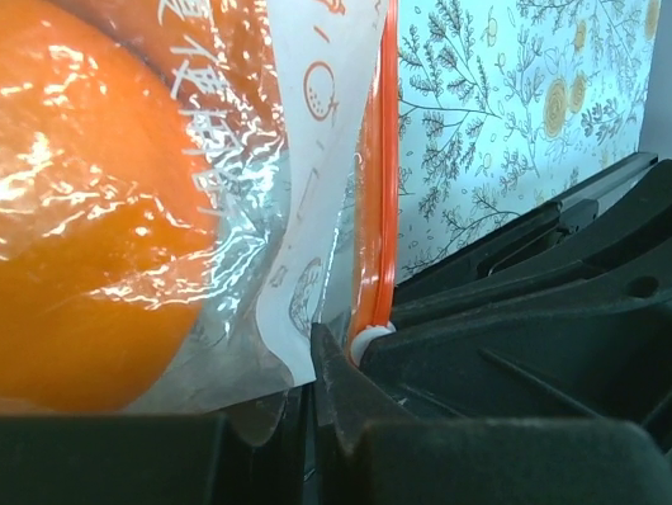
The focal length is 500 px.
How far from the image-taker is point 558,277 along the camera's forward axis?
16.0cm

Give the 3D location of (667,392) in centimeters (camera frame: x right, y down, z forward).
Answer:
(9.3, 3.9, 14.0)

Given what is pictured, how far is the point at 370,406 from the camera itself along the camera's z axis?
0.272 ft

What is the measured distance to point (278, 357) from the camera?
11.0cm

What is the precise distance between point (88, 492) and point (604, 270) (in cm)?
16.3

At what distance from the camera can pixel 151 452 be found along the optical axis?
31mm

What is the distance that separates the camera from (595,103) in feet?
1.325

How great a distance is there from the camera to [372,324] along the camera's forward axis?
0.153 m

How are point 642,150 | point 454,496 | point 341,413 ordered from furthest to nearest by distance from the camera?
point 642,150 → point 341,413 → point 454,496

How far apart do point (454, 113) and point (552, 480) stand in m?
0.244

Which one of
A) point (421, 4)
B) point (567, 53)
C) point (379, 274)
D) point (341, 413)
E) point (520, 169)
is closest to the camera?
point (341, 413)

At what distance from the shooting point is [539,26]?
0.307m

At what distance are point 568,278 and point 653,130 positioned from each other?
49.7 centimetres

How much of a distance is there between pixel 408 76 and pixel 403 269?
3.51 inches

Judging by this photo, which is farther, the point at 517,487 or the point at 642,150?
the point at 642,150

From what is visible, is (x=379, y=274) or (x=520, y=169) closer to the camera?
(x=379, y=274)

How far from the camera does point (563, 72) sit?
1.140 ft

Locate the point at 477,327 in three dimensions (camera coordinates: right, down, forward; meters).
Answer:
(0.041, 0.022, 0.146)

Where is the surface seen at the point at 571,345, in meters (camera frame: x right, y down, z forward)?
(0.070, 0.028, 0.149)

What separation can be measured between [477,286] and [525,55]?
0.197m

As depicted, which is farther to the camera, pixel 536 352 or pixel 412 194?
pixel 412 194

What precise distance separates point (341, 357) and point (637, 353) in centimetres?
9.8

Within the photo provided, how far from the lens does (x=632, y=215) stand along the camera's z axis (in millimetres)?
163
